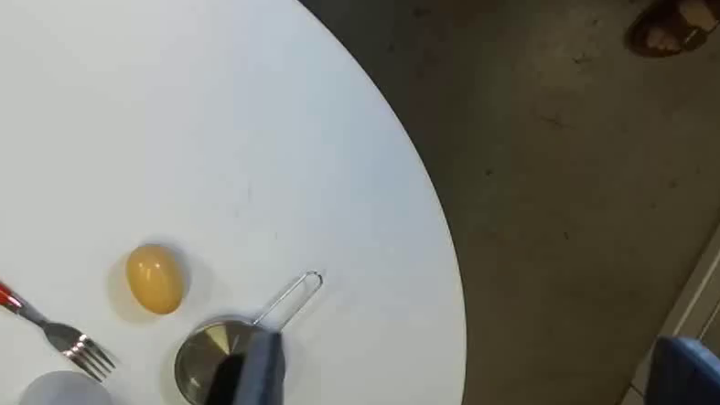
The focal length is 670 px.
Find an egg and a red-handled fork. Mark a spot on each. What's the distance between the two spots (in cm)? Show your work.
Egg: pixel (150, 266), depth ≈ 54.9 cm
Red-handled fork: pixel (69, 339), depth ≈ 59.1 cm
Difference in the image plane ≈ 10.5 cm
Depth difference = 59.1 - 54.9 = 4.2 cm
Total distance = √(difference in the image plane² + depth difference²) = √(10.5² + 4.2²) = 11.3 cm
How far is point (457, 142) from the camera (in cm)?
123.6
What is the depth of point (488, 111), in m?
1.222
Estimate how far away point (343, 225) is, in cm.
58.4
